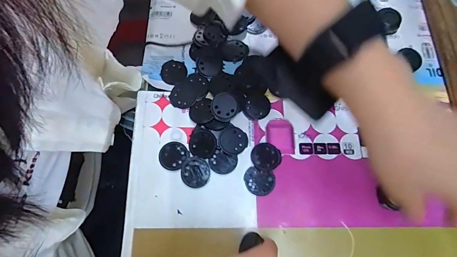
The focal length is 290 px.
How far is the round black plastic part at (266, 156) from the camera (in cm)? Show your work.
Opposite edges: (250, 156), (281, 156)
True size ≈ 3.2 cm
Apparent size = 281 − 250 = 31 px
Depth = focal length × true size / apparent size = 290 × 3.2 / 31 = 29.9 cm
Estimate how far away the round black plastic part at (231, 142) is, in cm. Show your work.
Opposite edges: (218, 140), (248, 140)
True size ≈ 3.1 cm
Apparent size = 248 − 218 = 30 px
Depth = focal length × true size / apparent size = 290 × 3.1 / 30 = 30.0 cm
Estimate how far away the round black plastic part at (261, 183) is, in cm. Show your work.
Opposite edges: (243, 179), (275, 179)
True size ≈ 3.2 cm
Apparent size = 275 − 243 = 32 px
Depth = focal length × true size / apparent size = 290 × 3.2 / 32 = 29.0 cm
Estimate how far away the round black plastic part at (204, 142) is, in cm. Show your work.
Opposite edges: (203, 129), (203, 158)
True size ≈ 3.0 cm
Apparent size = 158 − 129 = 29 px
Depth = focal length × true size / apparent size = 290 × 3.0 / 29 = 30.0 cm
